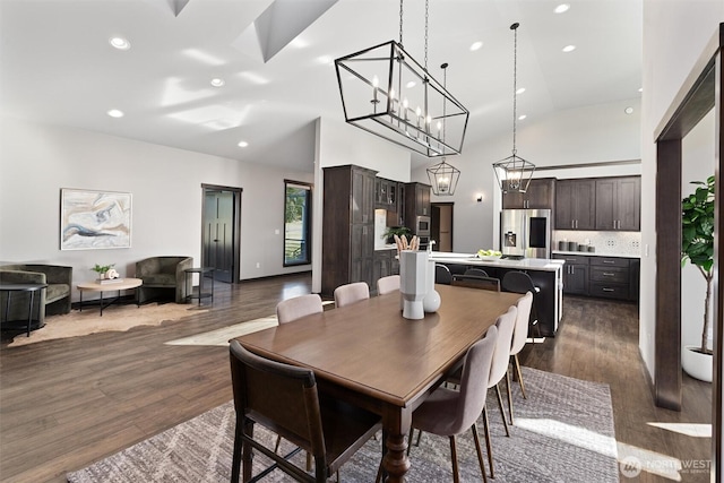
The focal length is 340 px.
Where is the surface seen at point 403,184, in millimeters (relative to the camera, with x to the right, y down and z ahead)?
(961, -1317, 7977)

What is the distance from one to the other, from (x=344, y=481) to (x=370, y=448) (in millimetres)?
296

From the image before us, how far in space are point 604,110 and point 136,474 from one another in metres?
8.99

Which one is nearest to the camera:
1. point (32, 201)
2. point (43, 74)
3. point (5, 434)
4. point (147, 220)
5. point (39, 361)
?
point (5, 434)

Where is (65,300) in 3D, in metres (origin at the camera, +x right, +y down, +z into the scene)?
(-4.13, 0.82, 4.76)

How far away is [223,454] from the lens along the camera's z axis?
1.95 metres

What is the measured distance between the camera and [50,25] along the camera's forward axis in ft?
10.7

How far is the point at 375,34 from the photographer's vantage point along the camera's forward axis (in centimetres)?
410

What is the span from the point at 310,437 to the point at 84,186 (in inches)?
239

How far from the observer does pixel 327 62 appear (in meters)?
4.53

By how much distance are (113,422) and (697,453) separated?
141 inches

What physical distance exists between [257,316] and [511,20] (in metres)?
5.21

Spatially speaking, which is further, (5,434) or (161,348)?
(161,348)

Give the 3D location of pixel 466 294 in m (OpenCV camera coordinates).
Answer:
(0.87, 0.44, 2.84)

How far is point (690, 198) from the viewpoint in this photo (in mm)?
2668

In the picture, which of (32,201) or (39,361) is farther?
(32,201)

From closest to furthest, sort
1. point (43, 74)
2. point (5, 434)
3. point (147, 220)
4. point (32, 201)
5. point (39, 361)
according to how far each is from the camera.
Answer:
point (5, 434)
point (39, 361)
point (43, 74)
point (32, 201)
point (147, 220)

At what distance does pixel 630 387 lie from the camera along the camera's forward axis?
282 centimetres

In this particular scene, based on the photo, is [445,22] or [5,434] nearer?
[5,434]

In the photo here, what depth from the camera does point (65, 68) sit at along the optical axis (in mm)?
3863

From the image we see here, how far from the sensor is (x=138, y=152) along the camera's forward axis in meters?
5.91

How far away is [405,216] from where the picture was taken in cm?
807

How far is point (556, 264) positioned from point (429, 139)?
9.26 ft
